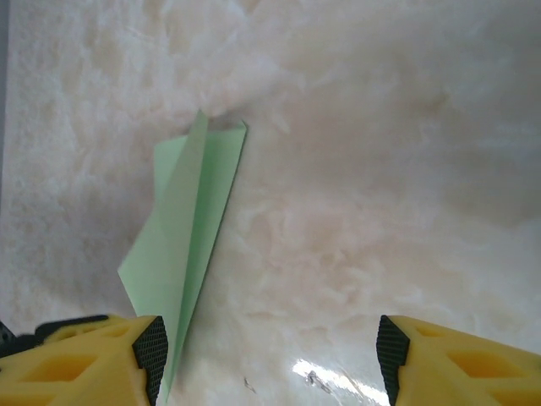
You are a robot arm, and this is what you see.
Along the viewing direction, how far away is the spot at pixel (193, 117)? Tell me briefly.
Depth: 0.26 meters.
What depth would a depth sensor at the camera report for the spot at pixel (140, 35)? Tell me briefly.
Approximately 0.31 meters.
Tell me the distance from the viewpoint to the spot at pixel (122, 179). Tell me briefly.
Somewhere near 0.32 meters.
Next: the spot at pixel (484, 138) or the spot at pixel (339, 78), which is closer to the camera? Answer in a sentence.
That would be the spot at pixel (484, 138).
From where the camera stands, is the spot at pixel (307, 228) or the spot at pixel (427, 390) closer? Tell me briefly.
The spot at pixel (427, 390), by the look of it.
